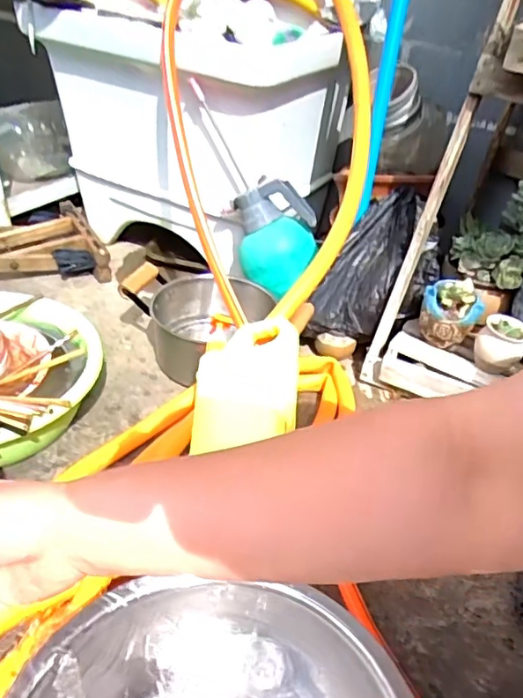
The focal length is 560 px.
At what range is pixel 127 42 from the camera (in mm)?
976

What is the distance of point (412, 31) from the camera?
3.777 feet

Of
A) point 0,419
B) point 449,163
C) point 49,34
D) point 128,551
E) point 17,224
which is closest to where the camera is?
point 128,551

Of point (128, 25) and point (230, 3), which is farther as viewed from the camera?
point (230, 3)

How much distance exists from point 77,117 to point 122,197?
165mm

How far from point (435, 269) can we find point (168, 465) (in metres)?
0.74

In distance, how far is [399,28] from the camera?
1.10m

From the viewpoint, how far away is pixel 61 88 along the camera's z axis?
3.751 ft

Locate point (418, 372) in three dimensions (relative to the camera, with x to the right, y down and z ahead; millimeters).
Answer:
(252, 40, 888)

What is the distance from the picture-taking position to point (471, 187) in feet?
3.48

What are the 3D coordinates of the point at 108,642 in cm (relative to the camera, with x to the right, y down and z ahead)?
(-14.5, 27.8, 50.5)

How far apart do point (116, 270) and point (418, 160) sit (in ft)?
2.17

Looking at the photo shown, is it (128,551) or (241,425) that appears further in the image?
(241,425)

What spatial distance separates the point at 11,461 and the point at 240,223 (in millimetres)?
562

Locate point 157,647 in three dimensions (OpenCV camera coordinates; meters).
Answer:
(-0.104, 0.297, 0.529)

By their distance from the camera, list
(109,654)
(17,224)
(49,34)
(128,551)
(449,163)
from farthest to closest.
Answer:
(17,224) → (49,34) → (449,163) → (109,654) → (128,551)

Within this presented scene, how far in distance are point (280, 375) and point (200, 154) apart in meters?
0.48

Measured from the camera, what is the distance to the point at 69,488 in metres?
0.31

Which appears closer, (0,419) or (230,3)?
(0,419)

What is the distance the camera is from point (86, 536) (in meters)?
0.30

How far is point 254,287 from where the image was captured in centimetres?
100.7

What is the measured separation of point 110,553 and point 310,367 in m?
0.65

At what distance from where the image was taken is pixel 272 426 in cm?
69.2
